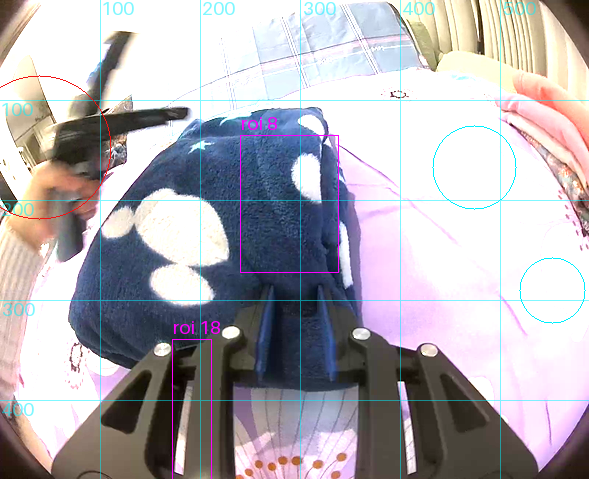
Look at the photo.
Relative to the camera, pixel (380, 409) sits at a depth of 4.5 cm.
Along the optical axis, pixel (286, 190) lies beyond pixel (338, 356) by 5.1 cm.
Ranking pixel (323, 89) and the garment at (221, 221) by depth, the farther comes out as pixel (323, 89).
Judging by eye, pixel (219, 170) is 12.8 cm from the camera.
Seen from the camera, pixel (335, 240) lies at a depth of 12.7 cm.
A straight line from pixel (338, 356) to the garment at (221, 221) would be 9.0 cm long.
